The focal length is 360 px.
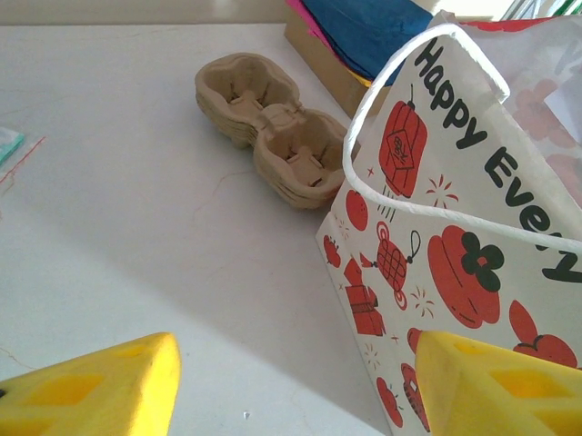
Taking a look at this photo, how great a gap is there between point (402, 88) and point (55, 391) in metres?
0.208

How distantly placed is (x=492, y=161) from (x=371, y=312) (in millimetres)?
184

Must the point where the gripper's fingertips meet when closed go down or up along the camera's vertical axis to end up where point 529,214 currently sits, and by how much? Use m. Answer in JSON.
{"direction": "up", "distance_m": 0.036}

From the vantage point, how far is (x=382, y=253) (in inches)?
10.63

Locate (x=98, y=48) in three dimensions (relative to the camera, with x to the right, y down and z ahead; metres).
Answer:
(-0.262, -0.230, 0.481)

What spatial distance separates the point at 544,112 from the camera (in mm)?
247

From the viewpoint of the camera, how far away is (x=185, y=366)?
31.0 cm

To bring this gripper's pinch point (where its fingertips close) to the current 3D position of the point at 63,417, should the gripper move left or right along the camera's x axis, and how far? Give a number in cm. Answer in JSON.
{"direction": "left", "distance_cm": 3.8}

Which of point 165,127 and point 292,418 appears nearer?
point 292,418

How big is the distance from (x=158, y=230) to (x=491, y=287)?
0.305 m

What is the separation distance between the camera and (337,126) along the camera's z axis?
398mm

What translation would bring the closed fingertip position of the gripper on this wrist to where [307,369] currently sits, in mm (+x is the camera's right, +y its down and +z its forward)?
(13, 106, 237)

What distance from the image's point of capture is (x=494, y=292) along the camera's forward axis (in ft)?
0.574

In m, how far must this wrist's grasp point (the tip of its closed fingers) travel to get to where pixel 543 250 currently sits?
0.116

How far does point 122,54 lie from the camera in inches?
19.13

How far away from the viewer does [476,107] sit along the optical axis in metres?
0.162

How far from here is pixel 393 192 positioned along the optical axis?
0.239 m

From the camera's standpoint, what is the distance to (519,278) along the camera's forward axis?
0.159 metres

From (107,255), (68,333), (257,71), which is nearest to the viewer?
(68,333)

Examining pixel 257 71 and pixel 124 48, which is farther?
pixel 124 48

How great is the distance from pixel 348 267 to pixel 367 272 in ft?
0.119

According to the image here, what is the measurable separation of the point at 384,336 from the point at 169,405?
9.41 inches

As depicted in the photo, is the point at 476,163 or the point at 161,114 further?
the point at 161,114

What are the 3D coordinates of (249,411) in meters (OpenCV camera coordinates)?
(-0.036, 0.165, 0.303)

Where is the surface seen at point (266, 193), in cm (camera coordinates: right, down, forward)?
(-2.9, -2.8, 41.8)

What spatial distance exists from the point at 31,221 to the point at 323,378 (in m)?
0.319

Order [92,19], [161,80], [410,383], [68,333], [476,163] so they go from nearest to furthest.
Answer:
1. [476,163]
2. [410,383]
3. [68,333]
4. [161,80]
5. [92,19]
